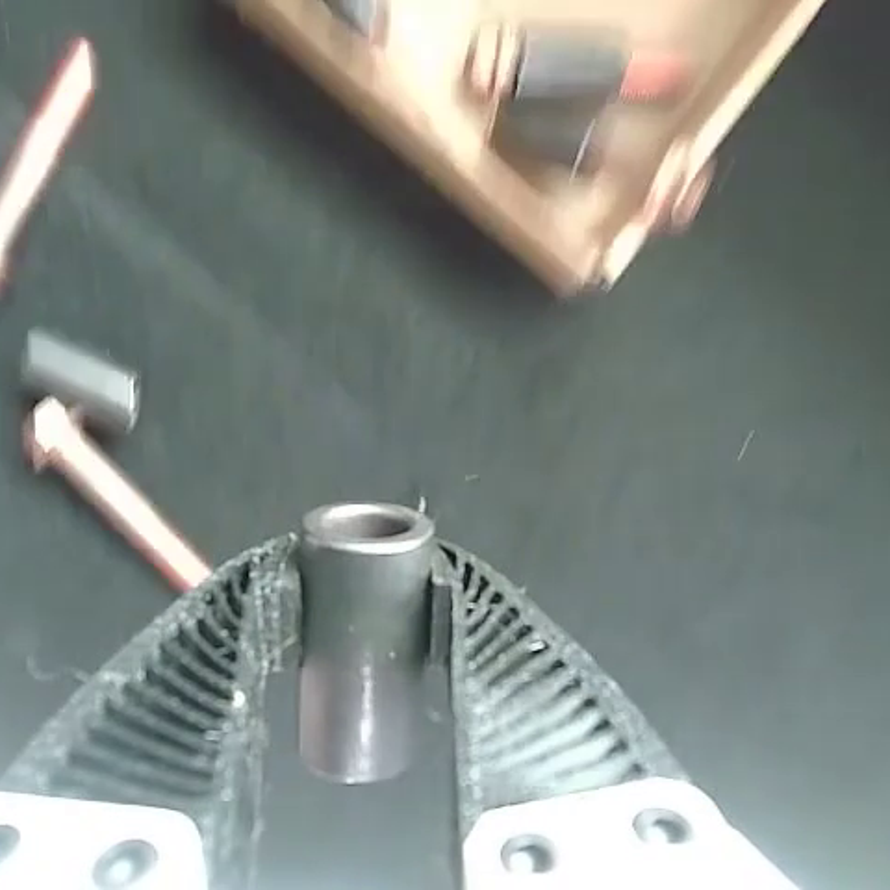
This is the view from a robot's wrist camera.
Prompt: How much does the dark sleeve at x=364, y=679 measure along its longest side?
(A) 1.6 inches (B) 0.8 inches (C) 3.2 inches
Response: A

Prompt: In the real world, how wide is the dark sleeve at x=364, y=679?
Response: 0.7 inches

Prompt: i need the depth for the dark sleeve at x=364, y=679
(A) 4.6 inches (B) 2.1 inches
Response: A

